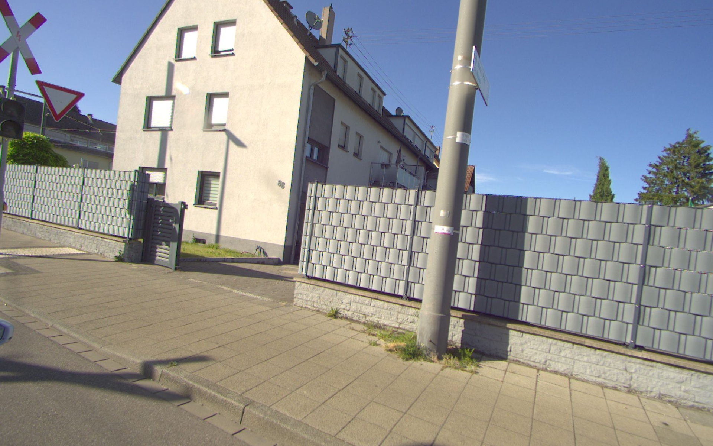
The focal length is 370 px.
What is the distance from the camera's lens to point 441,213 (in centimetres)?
414

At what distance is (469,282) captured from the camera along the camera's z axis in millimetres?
4601

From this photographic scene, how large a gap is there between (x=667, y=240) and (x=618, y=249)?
429mm

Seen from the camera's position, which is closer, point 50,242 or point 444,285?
point 444,285

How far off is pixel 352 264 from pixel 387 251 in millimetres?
591

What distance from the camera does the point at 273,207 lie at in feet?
42.2

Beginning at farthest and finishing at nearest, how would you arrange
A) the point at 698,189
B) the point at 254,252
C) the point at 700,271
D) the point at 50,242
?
the point at 698,189 → the point at 254,252 → the point at 50,242 → the point at 700,271

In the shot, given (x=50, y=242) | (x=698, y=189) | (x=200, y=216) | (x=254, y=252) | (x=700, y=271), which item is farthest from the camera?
(x=698, y=189)

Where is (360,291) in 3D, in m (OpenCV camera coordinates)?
(0.04, 0.82, 5.36)

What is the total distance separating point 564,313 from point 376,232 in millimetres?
2514

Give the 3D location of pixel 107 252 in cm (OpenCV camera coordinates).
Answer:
(-567, 43, 830)

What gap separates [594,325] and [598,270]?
22.4 inches

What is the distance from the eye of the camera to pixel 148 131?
51.1ft

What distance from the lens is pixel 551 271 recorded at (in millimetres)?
4172

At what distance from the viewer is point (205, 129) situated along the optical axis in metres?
14.5

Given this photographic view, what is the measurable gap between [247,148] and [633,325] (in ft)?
41.1

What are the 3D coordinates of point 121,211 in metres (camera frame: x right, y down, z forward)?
(-5.27, -0.46, 8.18)

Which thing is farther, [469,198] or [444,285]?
[469,198]

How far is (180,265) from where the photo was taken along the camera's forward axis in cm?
839

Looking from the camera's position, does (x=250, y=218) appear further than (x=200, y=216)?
No

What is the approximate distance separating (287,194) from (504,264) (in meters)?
9.37

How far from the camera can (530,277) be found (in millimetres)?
4277

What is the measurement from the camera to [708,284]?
3.54 metres
